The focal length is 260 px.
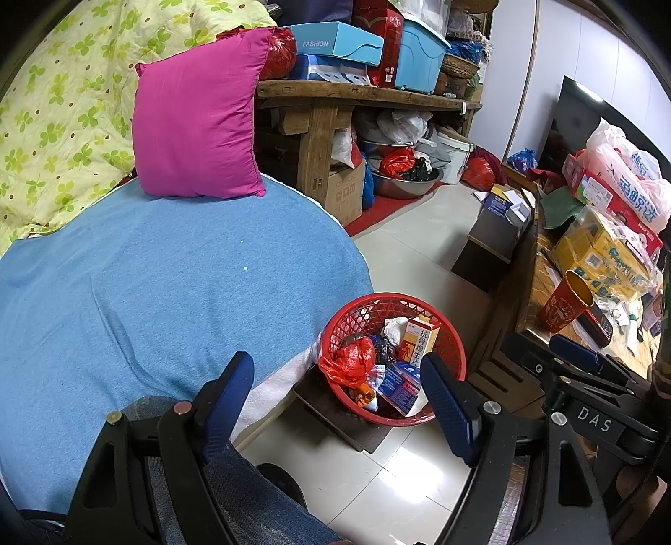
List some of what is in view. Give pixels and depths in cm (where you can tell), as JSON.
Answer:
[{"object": "red mesh basket", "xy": [451, 335]}, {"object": "red plastic bag", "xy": [350, 361], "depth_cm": 38.6}, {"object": "yellow medicine box", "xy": [419, 339], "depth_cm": 42.5}, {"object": "blue blanket", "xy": [168, 285], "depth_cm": 34.6}, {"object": "magenta pillow", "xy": [197, 134], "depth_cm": 37.1}]

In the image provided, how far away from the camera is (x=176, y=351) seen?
289 millimetres

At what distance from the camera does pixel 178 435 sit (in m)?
0.060

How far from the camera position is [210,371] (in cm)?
28.9

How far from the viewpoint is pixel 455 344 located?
408mm

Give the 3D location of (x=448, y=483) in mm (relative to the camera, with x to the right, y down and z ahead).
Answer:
(311, 537, 504)

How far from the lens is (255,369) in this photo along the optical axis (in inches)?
13.02

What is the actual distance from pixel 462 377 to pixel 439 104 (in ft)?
4.141

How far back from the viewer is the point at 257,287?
1.238 feet

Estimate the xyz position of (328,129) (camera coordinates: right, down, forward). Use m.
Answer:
(-0.017, -0.461, 0.646)

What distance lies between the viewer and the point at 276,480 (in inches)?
18.84

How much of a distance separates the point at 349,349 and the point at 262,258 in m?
0.204

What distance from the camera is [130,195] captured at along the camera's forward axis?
55.1 cm

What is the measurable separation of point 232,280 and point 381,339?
28.0cm

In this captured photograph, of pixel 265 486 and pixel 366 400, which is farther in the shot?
pixel 366 400

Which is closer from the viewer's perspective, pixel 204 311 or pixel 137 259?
pixel 204 311

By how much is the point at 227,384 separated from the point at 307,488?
0.621m
